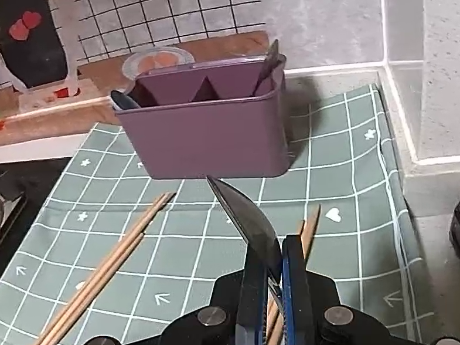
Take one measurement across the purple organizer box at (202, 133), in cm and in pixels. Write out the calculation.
True size ≈ 13.2 cm
Edge pixels: (200, 63), (204, 177)
Apparent size = √((204 - 200)² + (177 - 63)²) = 114 px
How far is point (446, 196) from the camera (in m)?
0.30
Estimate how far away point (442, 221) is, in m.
0.31
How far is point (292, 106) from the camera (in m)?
0.49
